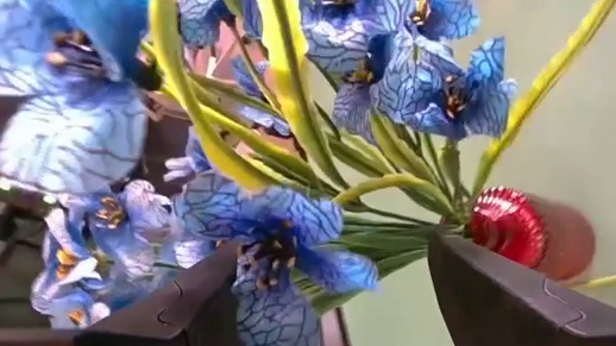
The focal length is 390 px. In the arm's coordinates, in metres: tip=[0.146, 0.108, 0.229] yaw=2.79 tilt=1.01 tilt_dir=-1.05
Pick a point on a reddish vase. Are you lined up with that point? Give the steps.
Reddish vase: pixel (508, 225)
Spot straight below the gripper: (609, 259)
Gap right in the image ~ -0.024 m
Gap up in the image ~ 0.019 m
Image right, in the arm's axes = (cos(yaw), sin(yaw)) = (cos(2.79), sin(2.79)) = (-0.939, 0.344)
Image up, in the arm's axes = (-sin(yaw), cos(yaw)) = (-0.344, -0.939)
Move = gap right * image right + gap up * image up = -0.024 * (-0.939, 0.344) + 0.019 * (-0.344, -0.939) = (0.016, -0.026) m
Target = tip + move = (0.146, 0.108) + (0.016, -0.026) = (0.162, 0.082) m
Length of the move = sqrt(0.016**2 + (-0.026)**2) = 0.031 m
Lined up (within 0.02 m)? 0.031 >= 0.02, so no
